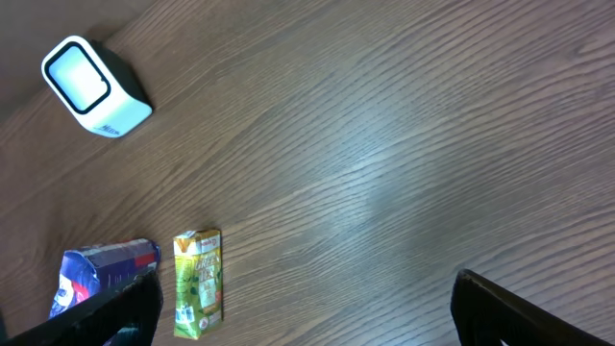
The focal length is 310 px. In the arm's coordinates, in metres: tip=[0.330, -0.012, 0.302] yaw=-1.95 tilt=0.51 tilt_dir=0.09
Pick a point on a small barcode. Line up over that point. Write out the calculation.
Small barcode: at (184, 313)
Where the gripper would land: (366, 203)
Offset right in the picture ~ -0.219 m
Offset up in the picture ~ -0.139 m
Picture right, in the arm's axes = (cos(yaw), sin(yaw)) = (cos(-1.95), sin(-1.95)) = (-0.370, -0.929)
Picture up, in the arm's axes = (-sin(yaw), cos(yaw)) = (0.929, -0.370)
Move = offset right * picture right + offset up * picture up = -0.219 * (-0.370, -0.929) + (-0.139) * (0.929, -0.370) = (-0.048, 0.255) m
New position = tip + move = (0.330, -0.012) + (-0.048, 0.255) = (0.282, 0.243) m
Length of the move = sqrt((-0.048)**2 + 0.255**2) = 0.259 m
Lined up before moving (within 0.02 m)? 0.259 >= 0.02, so no
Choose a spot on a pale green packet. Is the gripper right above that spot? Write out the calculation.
Pale green packet: at (197, 243)
Where the gripper would land: (366, 203)
Offset right in the picture ~ -0.210 m
Offset up in the picture ~ -0.053 m
Picture right, in the arm's axes = (cos(yaw), sin(yaw)) = (cos(-1.95), sin(-1.95)) = (-0.370, -0.929)
Picture up, in the arm's axes = (-sin(yaw), cos(yaw)) = (0.929, -0.370)
Move = offset right * picture right + offset up * picture up = -0.210 * (-0.370, -0.929) + (-0.053) * (0.929, -0.370) = (0.028, 0.215) m
New position = tip + move = (0.330, -0.012) + (0.028, 0.215) = (0.358, 0.203) m
Length of the move = sqrt(0.028**2 + 0.215**2) = 0.217 m
Lined up (within 0.02 m)? 0.217 >= 0.02, so no
